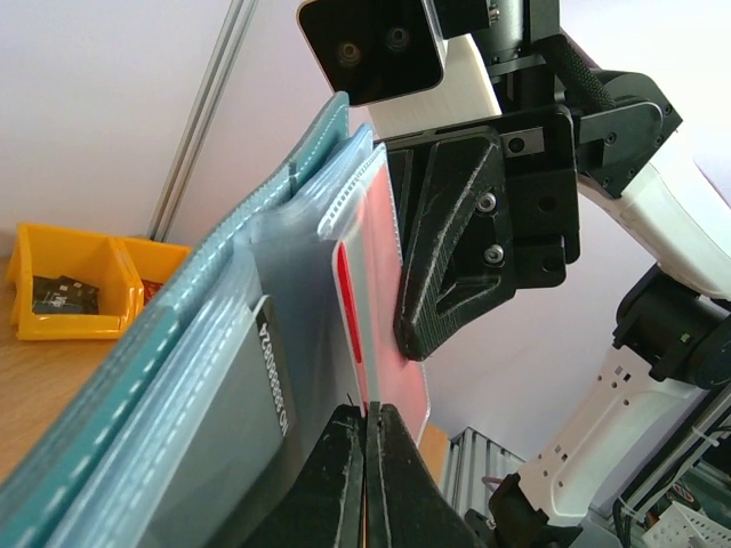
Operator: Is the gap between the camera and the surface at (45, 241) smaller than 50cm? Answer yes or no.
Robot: no
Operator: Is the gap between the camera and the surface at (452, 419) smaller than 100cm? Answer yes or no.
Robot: yes
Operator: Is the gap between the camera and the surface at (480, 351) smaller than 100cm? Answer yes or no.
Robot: yes
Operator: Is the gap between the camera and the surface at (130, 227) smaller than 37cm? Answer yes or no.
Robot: no
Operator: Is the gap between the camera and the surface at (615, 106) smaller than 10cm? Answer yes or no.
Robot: no
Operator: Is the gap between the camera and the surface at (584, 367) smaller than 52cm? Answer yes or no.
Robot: no
